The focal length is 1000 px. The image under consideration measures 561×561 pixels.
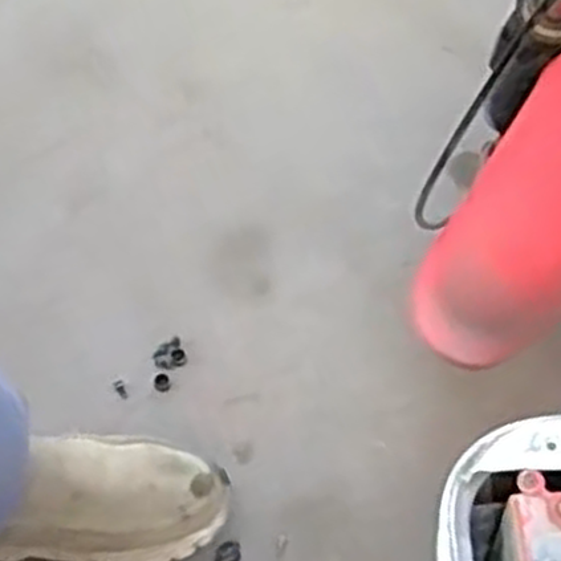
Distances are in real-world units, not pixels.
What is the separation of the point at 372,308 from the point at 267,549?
23.0 centimetres

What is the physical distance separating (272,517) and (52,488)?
7.49 inches

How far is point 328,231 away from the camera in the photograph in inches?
36.67

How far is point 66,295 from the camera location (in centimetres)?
89.2

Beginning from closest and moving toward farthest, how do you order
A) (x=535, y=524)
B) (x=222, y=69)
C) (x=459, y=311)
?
(x=535, y=524) → (x=459, y=311) → (x=222, y=69)

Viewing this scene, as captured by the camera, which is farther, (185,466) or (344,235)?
(344,235)

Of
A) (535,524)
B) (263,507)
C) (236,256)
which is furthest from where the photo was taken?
(236,256)

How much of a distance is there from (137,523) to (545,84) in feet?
1.35

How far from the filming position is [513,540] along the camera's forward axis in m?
0.54

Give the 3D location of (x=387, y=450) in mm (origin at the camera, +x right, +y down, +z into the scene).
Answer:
(89, 142, 839)

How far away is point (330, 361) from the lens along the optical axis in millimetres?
863

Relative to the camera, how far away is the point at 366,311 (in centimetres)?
88.0

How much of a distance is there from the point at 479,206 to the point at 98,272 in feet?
1.25

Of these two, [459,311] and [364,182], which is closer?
[459,311]

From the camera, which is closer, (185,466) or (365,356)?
(185,466)

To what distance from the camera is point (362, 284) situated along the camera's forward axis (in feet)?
2.94

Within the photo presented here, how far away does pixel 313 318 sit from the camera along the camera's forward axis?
88.4 cm

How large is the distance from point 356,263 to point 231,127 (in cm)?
19.4

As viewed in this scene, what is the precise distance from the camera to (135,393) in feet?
2.79

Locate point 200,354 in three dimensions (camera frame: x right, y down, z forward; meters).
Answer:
(-0.070, 0.065, 0.868)

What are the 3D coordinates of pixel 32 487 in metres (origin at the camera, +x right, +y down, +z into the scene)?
(-0.176, 0.147, 0.697)

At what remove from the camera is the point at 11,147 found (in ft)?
3.15

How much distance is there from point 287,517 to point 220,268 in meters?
0.23
